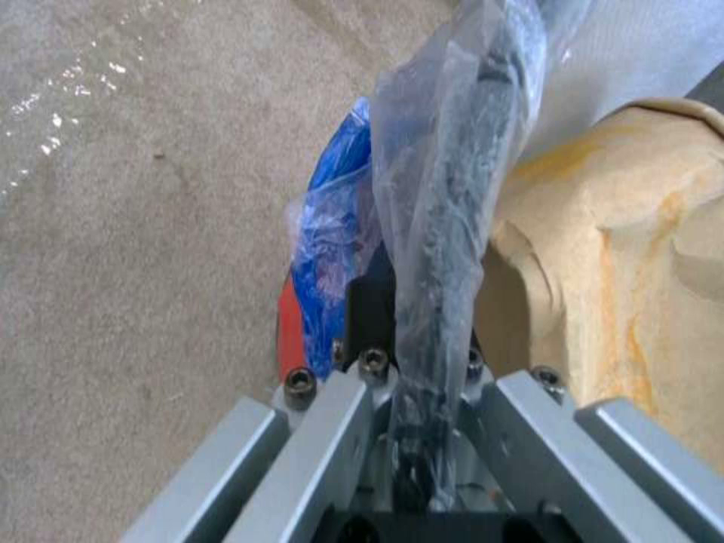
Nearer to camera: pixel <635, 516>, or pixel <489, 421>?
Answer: Pixel <635, 516> is the nearer one.
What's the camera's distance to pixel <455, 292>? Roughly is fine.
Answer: About 9 cm from the camera.
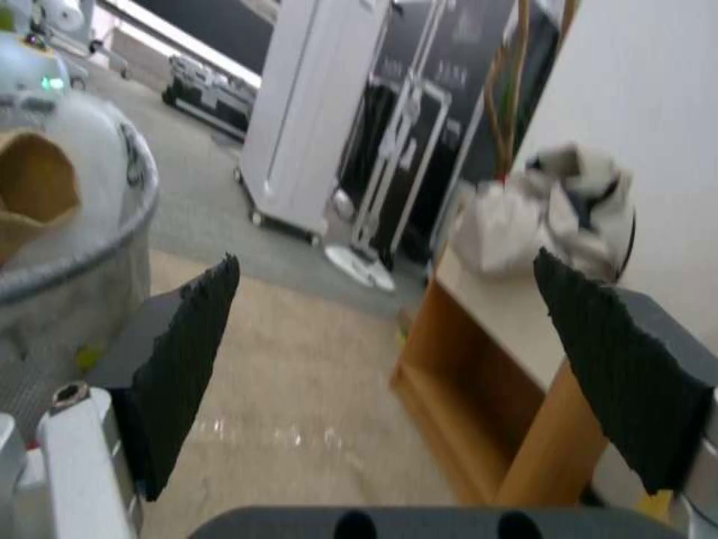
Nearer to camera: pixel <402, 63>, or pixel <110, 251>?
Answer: Pixel <110, 251> is the nearer one.
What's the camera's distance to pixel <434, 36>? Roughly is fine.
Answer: About 255 cm from the camera.
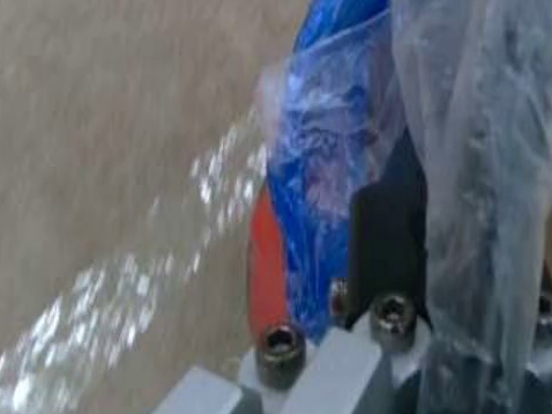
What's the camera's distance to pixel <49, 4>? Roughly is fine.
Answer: About 40 cm from the camera.
